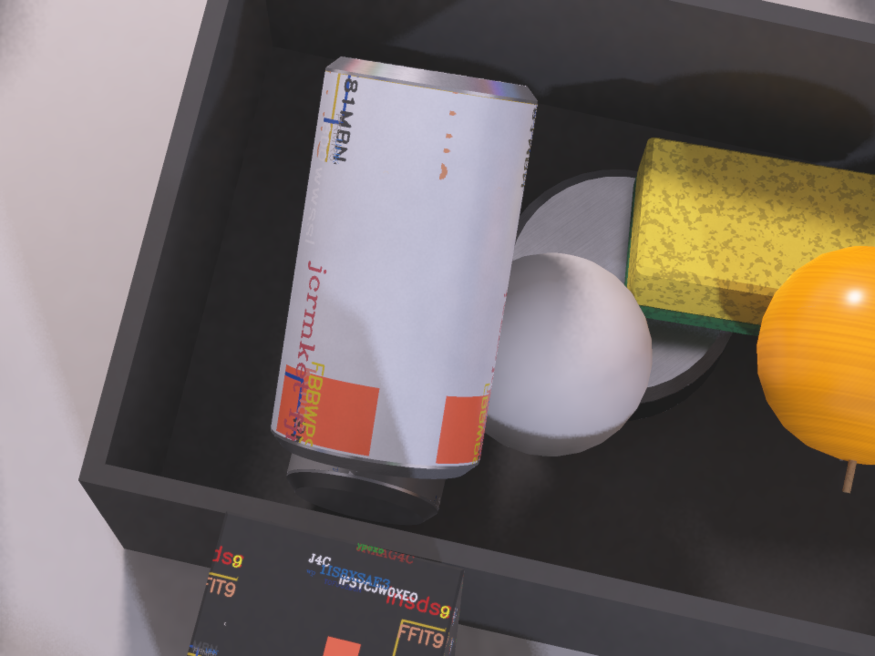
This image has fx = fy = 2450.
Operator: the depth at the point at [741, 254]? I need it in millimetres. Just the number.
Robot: 808
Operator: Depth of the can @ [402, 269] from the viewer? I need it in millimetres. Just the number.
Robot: 727
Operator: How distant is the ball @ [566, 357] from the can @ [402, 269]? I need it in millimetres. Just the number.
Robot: 72
